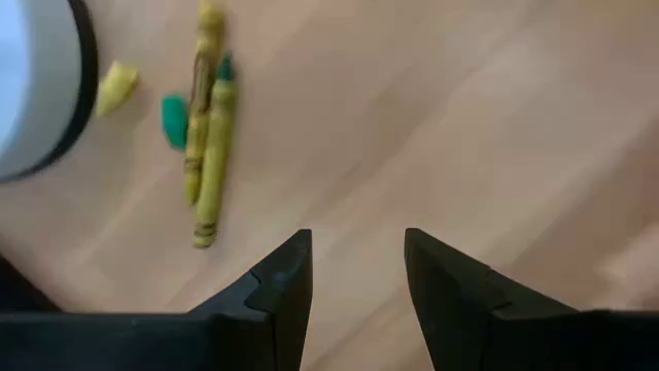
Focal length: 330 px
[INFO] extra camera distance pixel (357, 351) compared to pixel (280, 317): 4.1 in
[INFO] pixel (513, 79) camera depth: 5.5 in
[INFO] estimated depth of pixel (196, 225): 6.2 in
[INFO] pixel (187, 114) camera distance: 5.8 in
